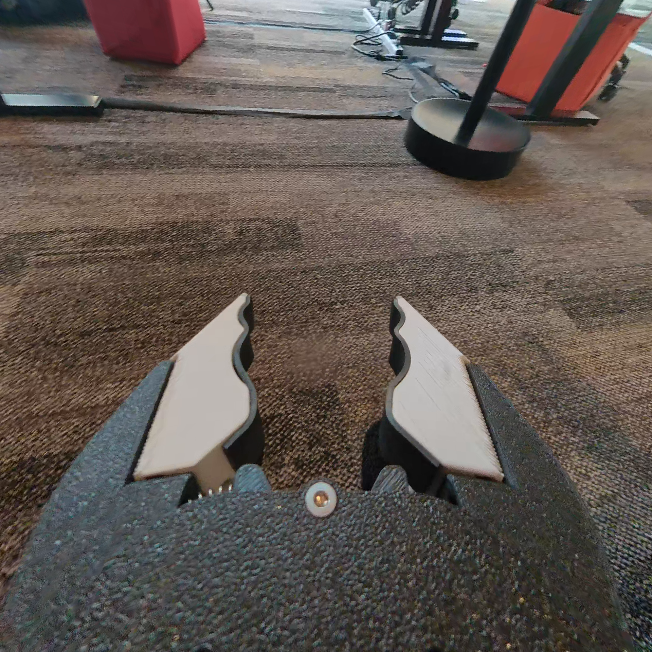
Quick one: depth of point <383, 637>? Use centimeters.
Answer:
Maybe 3.8 centimeters.
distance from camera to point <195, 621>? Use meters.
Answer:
Looks like 0.039 meters.
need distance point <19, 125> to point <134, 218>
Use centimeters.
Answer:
I get 54.6 centimeters.
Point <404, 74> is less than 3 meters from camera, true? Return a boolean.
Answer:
true
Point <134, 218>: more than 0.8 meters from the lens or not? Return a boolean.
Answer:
false
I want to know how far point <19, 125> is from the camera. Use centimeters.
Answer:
It's roughly 75.1 centimeters from the lens.
